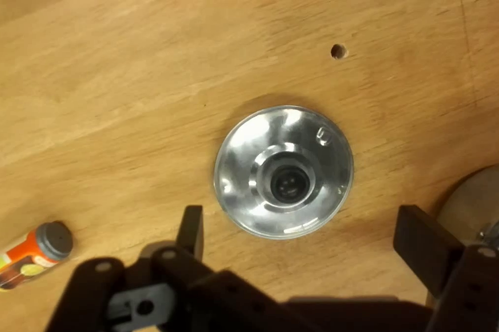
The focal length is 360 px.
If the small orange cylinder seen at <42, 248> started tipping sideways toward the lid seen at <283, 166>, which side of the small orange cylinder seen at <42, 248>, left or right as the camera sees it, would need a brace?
Right.
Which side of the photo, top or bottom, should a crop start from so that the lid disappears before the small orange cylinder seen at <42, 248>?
Top.
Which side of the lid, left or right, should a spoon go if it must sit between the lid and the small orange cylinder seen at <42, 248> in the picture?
Left.
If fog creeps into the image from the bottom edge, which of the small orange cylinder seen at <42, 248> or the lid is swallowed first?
The small orange cylinder.
